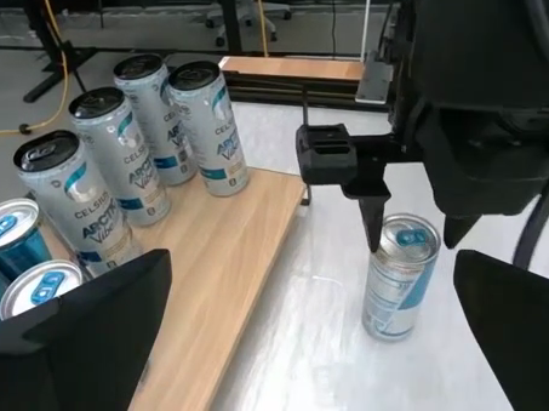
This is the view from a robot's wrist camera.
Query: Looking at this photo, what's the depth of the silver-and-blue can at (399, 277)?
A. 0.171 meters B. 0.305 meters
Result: B.
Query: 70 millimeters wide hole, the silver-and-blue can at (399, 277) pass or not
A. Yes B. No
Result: A.
